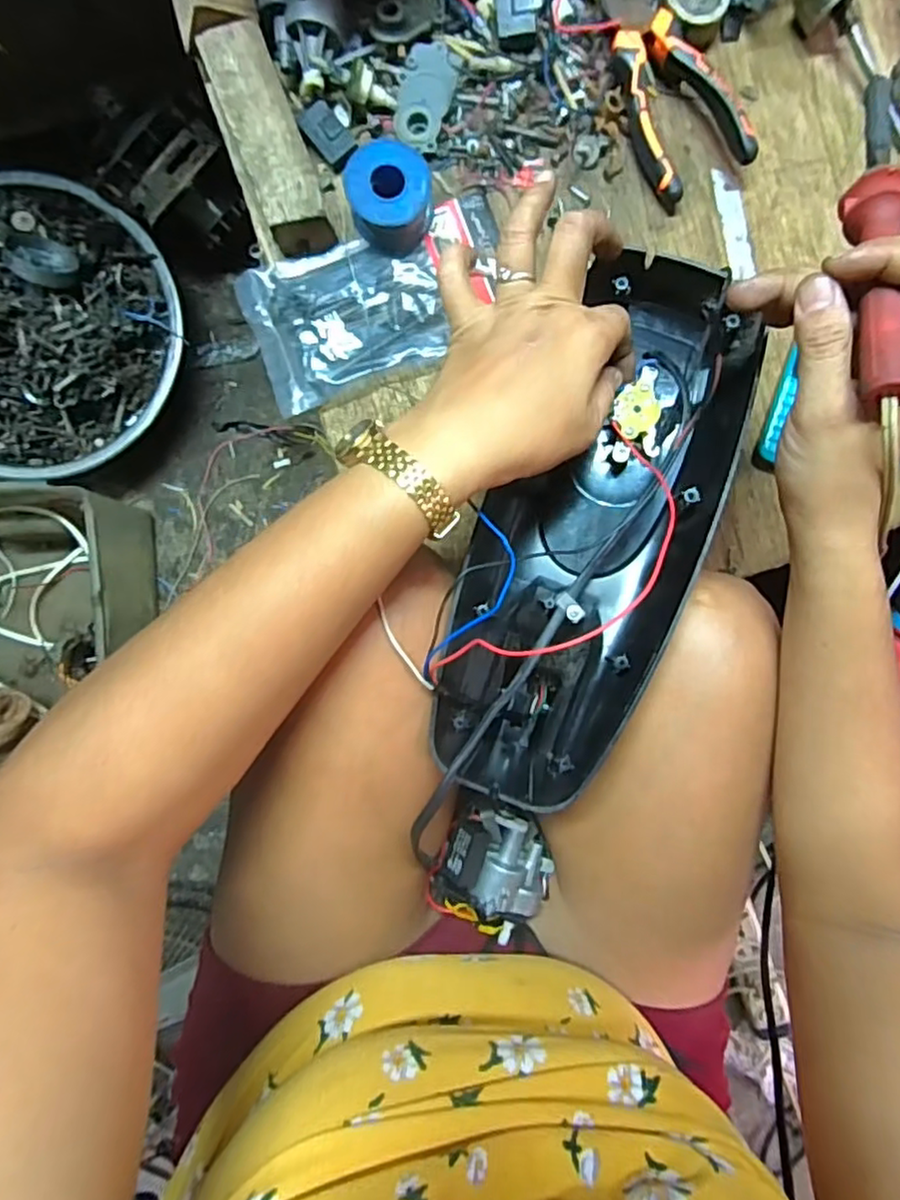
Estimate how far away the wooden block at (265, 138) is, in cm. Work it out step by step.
Edges: (225, 23), (307, 255)
Real size ≈ 15.5 cm
Size in the image = √((307 − 225)² + (255 − 23)²) = 246 px
Focal length ≈ 650 px
Depth = focal length × real size ÷ size in the image = 650 × 15.5 ÷ 246 = 41.0 cm
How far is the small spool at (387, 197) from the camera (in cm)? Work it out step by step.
Edges: (387, 138), (387, 255)
Real size ≈ 7.6 cm
Size in the image = 255 − 138 = 117 px
Depth = focal length × real size ÷ size in the image = 650 × 7.6 ÷ 117 = 42.2 cm
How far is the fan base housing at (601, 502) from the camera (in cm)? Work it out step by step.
Edges: (700, 265), (484, 798)
Real size ≈ 31.8 cm
Size in the image = √((700 − 484)² + (798 − 265)²) = 575 px
Depth = focal length × real size ÷ size in the image = 650 × 31.8 ÷ 575 = 35.9 cm
